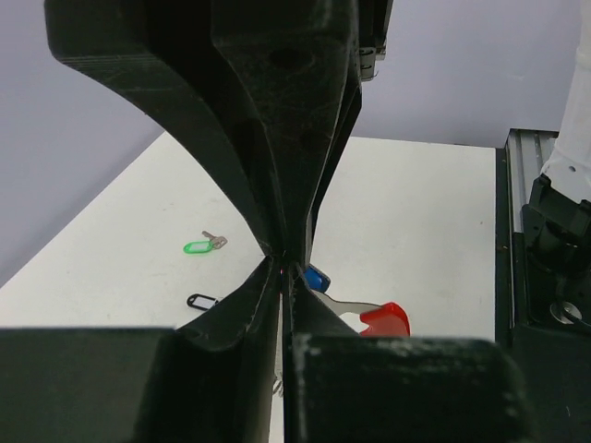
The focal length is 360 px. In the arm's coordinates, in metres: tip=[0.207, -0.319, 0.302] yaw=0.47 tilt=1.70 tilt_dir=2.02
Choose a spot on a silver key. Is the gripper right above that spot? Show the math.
Silver key: at (218, 242)
Going straight down, the gripper lands at: (281, 267)
Gap right in the picture ~ -0.158 m
Gap up in the picture ~ 0.300 m
Picture right, in the arm's axes = (cos(yaw), sin(yaw)) = (cos(0.47), sin(0.47)) = (0.892, 0.453)
Picture up, in the arm's axes = (-sin(yaw), cos(yaw)) = (-0.453, 0.892)
Move = gap right * picture right + gap up * picture up = -0.158 * (0.892, 0.453) + 0.300 * (-0.453, 0.892) = (-0.277, 0.196) m
Target = tip + move = (0.207, -0.319) + (-0.277, 0.196) = (-0.070, -0.123) m
Length of the move = sqrt((-0.277)**2 + 0.196**2) = 0.339 m
Lined up (within 0.02 m)? 0.339 >= 0.02, so no
